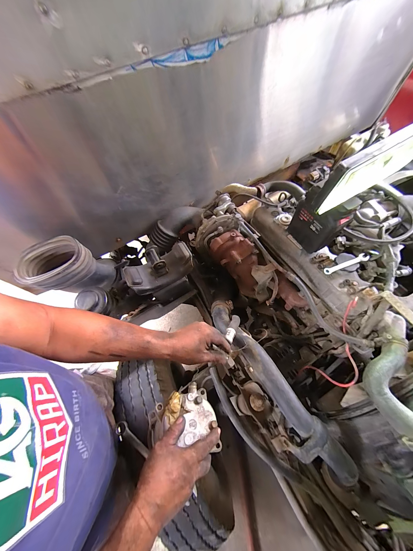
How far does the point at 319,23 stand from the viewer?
1.714ft

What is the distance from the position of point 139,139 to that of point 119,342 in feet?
1.567

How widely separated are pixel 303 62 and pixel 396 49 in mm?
467

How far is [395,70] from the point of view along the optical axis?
0.813 meters

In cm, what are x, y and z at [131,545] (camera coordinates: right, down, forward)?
(-10.0, 35.9, 26.8)

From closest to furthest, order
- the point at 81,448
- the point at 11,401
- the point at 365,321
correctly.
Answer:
the point at 11,401, the point at 81,448, the point at 365,321

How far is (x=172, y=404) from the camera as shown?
1.377 ft

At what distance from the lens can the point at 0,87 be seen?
359mm

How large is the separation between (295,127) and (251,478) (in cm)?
171.3

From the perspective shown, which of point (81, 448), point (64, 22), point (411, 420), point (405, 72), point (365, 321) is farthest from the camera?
point (405, 72)

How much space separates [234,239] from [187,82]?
0.391 metres

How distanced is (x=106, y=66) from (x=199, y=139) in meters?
0.267

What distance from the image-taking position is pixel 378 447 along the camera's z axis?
1.525ft

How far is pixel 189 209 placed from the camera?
747mm

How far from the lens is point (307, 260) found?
23.48 inches

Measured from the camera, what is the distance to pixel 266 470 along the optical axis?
3.529ft

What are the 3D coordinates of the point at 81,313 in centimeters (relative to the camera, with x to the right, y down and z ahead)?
(-24.7, 7.6, 40.0)

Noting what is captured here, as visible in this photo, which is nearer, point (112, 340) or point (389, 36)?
point (112, 340)

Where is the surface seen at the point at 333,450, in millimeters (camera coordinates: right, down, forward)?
(275, 378, 436)

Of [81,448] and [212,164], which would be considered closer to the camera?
[81,448]

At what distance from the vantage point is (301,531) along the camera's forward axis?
874mm

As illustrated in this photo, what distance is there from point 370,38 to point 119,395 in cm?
136.4

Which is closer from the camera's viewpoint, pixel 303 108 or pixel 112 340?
pixel 112 340
